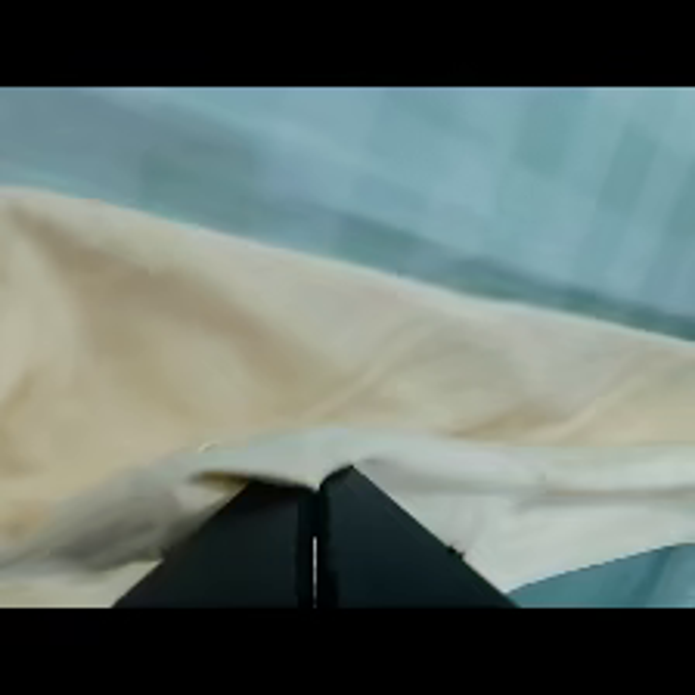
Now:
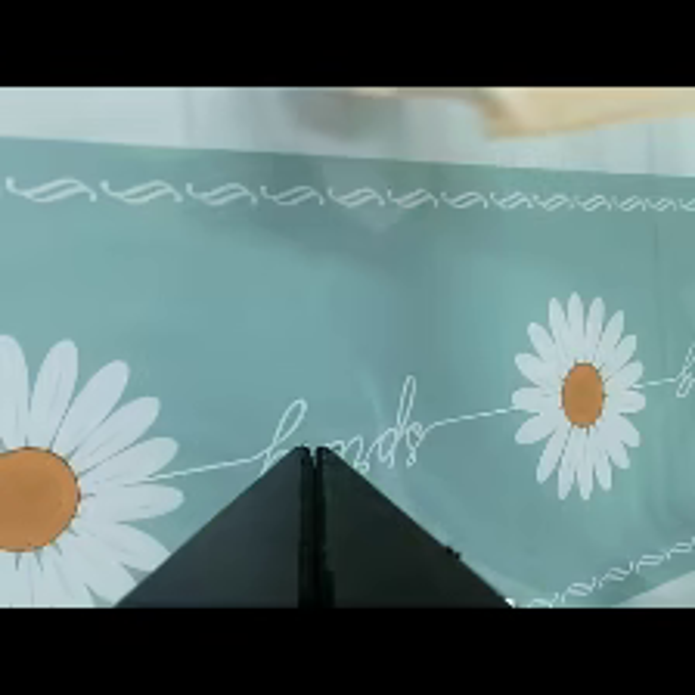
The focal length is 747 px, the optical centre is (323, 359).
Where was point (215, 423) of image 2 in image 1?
out of view
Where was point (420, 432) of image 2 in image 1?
out of view
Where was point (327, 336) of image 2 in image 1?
out of view
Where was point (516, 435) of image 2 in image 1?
out of view
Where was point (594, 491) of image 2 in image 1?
out of view
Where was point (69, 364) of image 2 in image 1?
out of view
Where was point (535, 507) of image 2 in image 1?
out of view
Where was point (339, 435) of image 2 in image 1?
out of view
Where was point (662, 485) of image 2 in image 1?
out of view
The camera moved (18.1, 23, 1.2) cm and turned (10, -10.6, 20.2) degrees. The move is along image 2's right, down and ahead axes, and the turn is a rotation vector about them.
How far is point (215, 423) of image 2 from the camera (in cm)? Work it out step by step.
In image 1: out of view, so can't triangulate
Estimated depth ≈ 31.4 cm
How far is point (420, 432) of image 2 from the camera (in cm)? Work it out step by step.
In image 1: out of view, so can't triangulate
Estimated depth ≈ 37.4 cm
